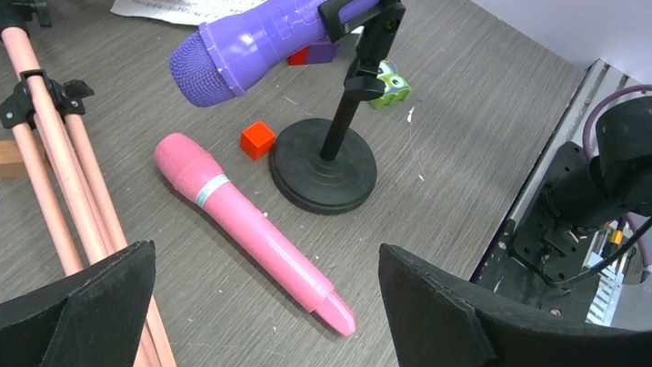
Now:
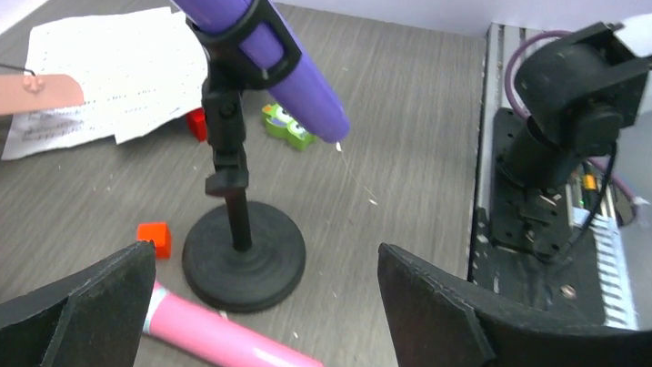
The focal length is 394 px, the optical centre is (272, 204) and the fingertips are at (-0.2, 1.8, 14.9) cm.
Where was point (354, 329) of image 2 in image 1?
[366, 272]
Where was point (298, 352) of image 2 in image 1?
[318, 270]
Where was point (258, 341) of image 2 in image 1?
[289, 249]
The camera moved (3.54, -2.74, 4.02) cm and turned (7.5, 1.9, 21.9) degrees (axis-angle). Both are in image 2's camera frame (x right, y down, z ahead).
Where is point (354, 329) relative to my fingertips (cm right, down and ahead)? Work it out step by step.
Same point in image 1: (366, 272)
Lens distortion: small
With the camera's turn undone = (366, 272) rotated by (-7.5, -1.9, -21.9) degrees = (383, 286)
Shift in y = 286 - 329 = -43 px
Pixels from centre = 286 - 204 = 82 px
Depth = (focal length * move down - pixels from centre * move ahead) / shift = (394 * (-2.74) - 82 * 4.02) / (-43) = (-1079.56 - 329.64) / (-43) = -1409.2 / (-43) = 32.8 cm
Right of the camera = (x - centre x) * depth / focal length = (354 - 272) * 32.8 / 394 = 6.8 cm
Down from the camera = (y - centre y) * depth / focal length = (329 - 204) * 32.8 / 394 = 10.4 cm
From the fingertips = (right, down, depth) - fingertips = (6.8, 10.4, 32.8) - (-0.2, 1.8, 14.9) = (7.0, 8.6, 17.9) cm
Between the fingers? no
